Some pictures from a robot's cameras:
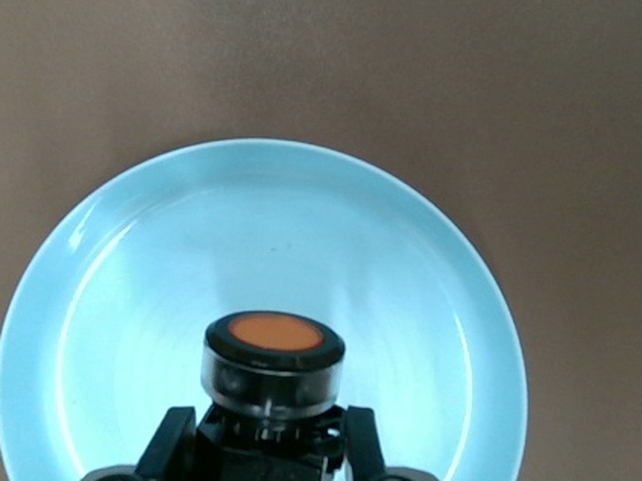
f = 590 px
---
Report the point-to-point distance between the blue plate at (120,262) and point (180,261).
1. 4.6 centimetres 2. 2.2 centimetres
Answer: 2
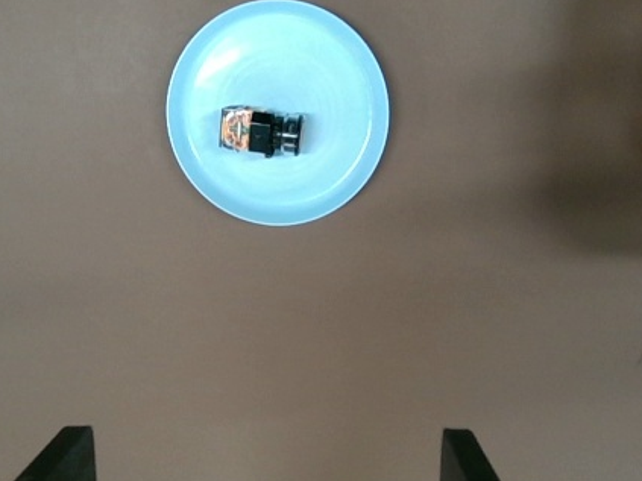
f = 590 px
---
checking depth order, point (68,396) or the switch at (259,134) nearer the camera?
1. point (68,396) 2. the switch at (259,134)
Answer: 2
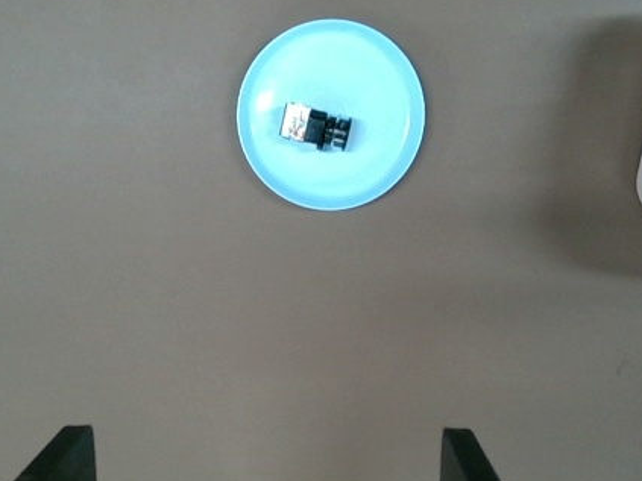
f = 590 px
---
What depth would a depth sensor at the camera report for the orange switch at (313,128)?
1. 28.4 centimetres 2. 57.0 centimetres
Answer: 2
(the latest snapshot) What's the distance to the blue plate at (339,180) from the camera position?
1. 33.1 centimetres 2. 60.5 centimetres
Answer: 2
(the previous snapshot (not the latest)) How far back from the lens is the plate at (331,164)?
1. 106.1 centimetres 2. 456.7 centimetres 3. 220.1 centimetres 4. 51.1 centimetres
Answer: 4
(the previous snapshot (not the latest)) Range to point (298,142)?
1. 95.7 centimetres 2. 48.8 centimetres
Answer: 2
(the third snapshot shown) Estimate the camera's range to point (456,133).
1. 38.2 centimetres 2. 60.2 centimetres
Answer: 2
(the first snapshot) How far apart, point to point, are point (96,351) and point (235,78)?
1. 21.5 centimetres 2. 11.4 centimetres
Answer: 2
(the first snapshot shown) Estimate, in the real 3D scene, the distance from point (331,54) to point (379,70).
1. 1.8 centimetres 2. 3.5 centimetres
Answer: 1
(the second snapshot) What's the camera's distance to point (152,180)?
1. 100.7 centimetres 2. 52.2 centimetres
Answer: 2
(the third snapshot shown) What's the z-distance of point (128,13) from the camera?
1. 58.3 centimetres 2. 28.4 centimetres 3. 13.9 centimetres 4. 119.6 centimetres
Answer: 1
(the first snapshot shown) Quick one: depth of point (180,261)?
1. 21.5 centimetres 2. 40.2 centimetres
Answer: 1
